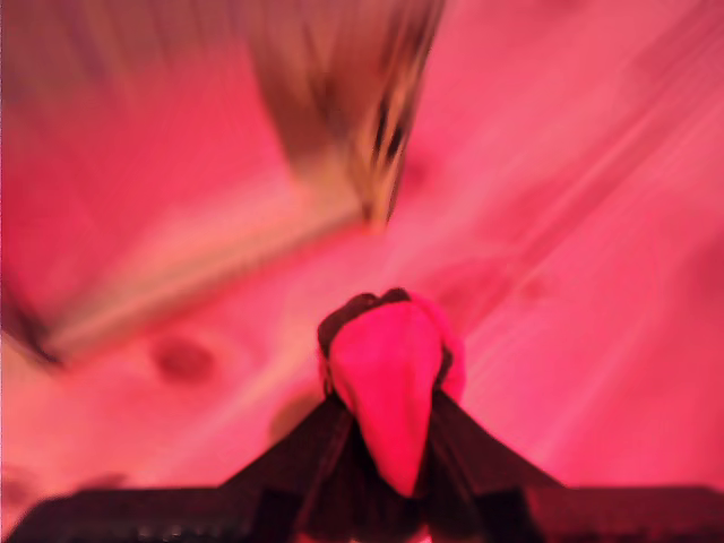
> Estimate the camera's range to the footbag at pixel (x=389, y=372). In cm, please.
10 cm
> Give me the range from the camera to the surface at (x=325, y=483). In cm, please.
8 cm
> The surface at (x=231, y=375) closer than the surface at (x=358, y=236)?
yes
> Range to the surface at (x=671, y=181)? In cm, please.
28 cm
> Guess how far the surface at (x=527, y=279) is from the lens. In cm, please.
24 cm
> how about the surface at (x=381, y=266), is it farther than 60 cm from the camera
no
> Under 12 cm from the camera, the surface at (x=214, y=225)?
no
